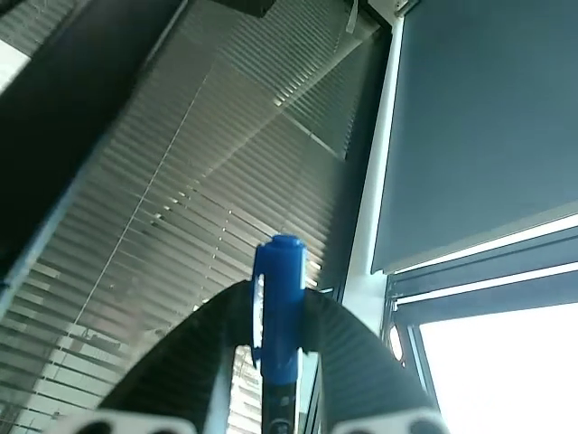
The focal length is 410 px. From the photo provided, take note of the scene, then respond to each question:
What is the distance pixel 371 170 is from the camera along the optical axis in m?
1.18

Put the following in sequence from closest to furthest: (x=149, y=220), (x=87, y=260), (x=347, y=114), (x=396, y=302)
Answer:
(x=87, y=260), (x=149, y=220), (x=396, y=302), (x=347, y=114)

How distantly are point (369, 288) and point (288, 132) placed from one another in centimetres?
46.0

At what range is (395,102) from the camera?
1287mm

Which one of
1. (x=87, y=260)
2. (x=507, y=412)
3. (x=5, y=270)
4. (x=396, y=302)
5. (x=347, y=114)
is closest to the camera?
(x=5, y=270)

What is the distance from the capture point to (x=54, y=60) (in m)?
0.78

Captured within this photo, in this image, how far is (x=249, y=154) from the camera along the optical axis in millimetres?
976

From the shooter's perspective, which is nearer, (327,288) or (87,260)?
(87,260)

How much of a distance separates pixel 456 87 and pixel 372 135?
0.924 feet

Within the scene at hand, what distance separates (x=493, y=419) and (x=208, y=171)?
2.730 feet

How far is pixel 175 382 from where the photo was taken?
3.36 inches

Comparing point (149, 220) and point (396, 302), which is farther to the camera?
point (396, 302)

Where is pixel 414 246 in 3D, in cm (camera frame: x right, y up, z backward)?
(27.0, -6.7, -95.0)

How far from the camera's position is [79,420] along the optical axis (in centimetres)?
6.9

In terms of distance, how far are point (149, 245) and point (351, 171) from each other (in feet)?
2.00

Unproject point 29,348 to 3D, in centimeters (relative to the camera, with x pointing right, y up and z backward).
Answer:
(-41.3, -20.1, -62.4)

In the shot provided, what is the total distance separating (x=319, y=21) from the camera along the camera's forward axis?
1.27 metres

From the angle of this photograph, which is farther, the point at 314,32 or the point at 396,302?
the point at 314,32

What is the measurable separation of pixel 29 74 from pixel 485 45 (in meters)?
1.02

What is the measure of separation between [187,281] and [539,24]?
94.6 cm

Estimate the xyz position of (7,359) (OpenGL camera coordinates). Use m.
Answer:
(-0.435, -0.211, -0.604)

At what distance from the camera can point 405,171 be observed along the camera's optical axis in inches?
42.72

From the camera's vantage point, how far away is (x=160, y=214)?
2.630ft
